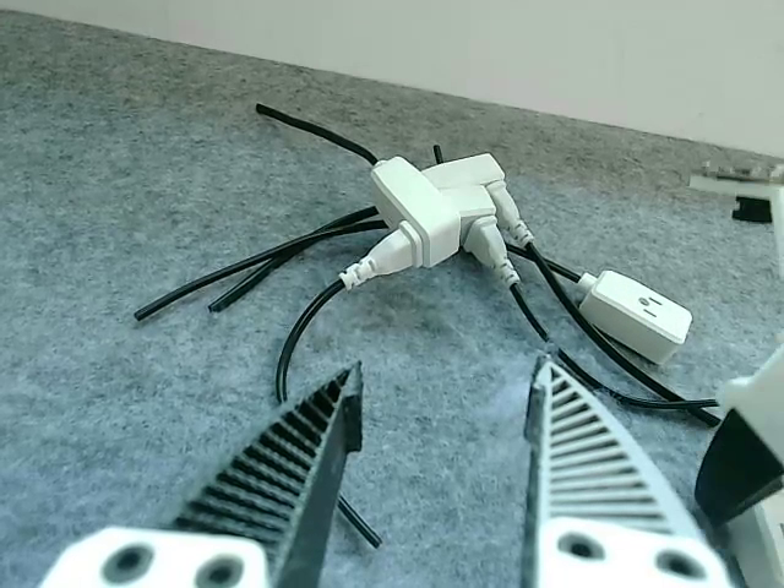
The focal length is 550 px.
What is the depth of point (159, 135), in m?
0.313
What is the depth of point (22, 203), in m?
0.255
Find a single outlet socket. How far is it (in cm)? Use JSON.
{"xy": [635, 314], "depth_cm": 26.3}
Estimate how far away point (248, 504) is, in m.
0.089
